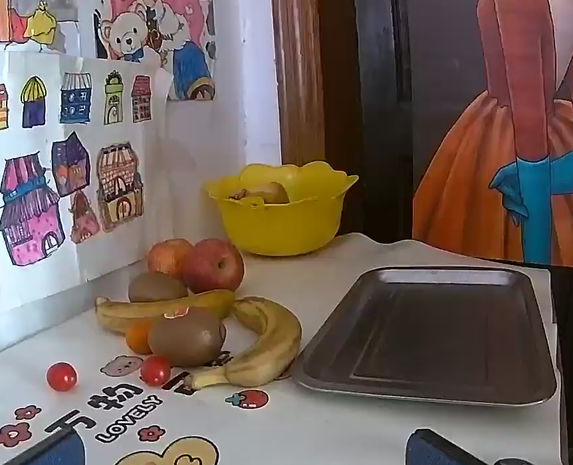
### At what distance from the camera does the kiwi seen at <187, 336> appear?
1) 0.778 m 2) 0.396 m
2) 0.396 m

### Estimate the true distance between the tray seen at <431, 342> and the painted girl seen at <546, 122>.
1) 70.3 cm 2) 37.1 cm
1) 70.3 cm

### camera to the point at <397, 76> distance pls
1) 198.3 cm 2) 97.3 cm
2) 97.3 cm

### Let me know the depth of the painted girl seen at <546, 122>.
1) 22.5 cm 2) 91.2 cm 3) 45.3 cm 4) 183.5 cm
2) 91.2 cm

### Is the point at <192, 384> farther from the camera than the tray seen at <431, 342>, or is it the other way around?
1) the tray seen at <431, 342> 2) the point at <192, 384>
1) the tray seen at <431, 342>

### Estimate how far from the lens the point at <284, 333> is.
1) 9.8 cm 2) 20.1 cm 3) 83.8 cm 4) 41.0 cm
4) 41.0 cm

